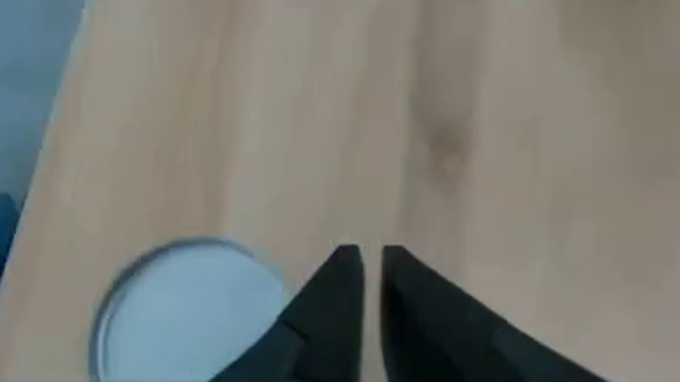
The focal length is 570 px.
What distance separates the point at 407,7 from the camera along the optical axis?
0.315 meters

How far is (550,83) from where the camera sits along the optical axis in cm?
34.1

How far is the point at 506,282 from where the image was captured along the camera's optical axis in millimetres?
309

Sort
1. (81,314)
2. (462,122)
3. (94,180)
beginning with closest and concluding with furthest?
1. (81,314)
2. (94,180)
3. (462,122)

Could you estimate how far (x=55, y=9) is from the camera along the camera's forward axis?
55.22 inches

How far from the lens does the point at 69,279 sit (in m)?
0.280

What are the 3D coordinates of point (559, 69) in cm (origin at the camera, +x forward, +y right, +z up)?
(34.4, 13.0, 7.2)

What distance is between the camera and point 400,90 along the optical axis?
0.301 m

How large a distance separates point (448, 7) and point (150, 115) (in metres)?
0.195

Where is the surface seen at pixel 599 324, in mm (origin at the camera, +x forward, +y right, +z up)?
(299, 132, -68)

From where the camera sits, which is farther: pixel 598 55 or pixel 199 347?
pixel 598 55

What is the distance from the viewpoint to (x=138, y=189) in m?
0.294

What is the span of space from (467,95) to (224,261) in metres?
0.214

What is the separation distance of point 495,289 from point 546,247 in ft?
0.119

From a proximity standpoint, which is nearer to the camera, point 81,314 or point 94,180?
point 81,314

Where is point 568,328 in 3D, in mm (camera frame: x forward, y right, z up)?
(299, 117, -70)

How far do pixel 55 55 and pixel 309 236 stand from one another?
1.332 meters

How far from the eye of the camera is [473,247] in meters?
0.315

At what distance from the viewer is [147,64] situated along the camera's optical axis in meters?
0.316

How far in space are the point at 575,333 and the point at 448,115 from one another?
0.449 feet

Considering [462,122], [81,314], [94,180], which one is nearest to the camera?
[81,314]

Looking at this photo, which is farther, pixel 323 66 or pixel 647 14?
pixel 647 14

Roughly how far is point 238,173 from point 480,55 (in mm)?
166
